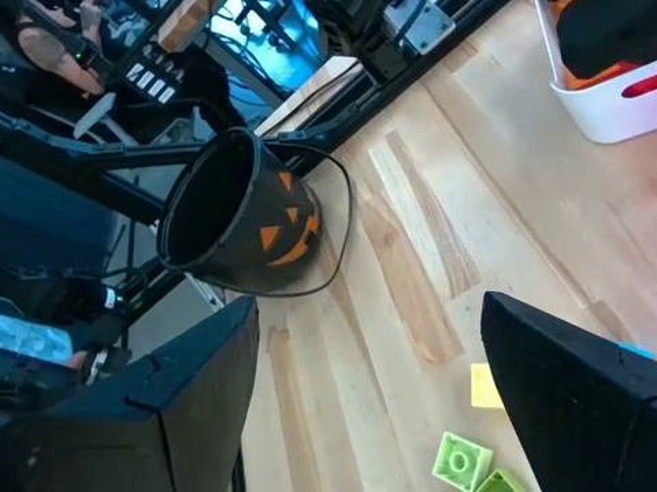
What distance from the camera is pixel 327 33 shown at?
0.485m

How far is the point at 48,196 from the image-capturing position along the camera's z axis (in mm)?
3045

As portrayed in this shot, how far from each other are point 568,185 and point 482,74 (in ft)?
0.591

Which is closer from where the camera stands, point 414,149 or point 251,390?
point 251,390

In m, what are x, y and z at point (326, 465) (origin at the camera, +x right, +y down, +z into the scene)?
(-0.002, 0.203, 0.413)

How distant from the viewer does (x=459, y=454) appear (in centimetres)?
32.4

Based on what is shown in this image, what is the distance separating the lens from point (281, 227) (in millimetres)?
467

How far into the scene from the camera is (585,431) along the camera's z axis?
6.9 centimetres

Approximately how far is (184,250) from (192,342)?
0.485 m

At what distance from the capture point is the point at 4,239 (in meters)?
2.714

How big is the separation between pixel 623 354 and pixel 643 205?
0.320m

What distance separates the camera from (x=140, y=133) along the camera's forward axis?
76.43 inches

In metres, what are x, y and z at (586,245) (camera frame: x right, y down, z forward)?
(0.201, -0.001, 0.342)

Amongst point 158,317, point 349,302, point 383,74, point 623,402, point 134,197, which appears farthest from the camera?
point 158,317

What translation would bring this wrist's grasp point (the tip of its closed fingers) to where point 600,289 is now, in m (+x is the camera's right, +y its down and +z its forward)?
(0.188, 0.014, 0.215)

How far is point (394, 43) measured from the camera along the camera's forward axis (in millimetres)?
515

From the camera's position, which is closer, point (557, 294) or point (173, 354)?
point (173, 354)

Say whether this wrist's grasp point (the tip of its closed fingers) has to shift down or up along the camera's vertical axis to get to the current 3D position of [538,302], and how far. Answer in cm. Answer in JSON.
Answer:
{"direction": "down", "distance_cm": 2.7}

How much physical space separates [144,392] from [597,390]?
6.6cm

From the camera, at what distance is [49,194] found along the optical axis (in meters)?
3.059

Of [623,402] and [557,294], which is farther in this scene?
[557,294]

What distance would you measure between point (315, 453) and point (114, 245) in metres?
3.286

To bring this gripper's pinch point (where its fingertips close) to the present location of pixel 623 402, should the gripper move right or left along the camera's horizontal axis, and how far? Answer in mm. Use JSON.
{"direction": "right", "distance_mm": 28}

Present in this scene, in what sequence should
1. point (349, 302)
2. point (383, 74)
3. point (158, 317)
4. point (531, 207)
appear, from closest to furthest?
point (531, 207), point (349, 302), point (383, 74), point (158, 317)

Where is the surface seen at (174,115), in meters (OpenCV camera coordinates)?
(-0.595, -0.506, 1.729)

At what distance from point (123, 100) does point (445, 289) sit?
1.715 metres

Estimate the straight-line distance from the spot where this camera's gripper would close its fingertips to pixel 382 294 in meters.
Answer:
0.346
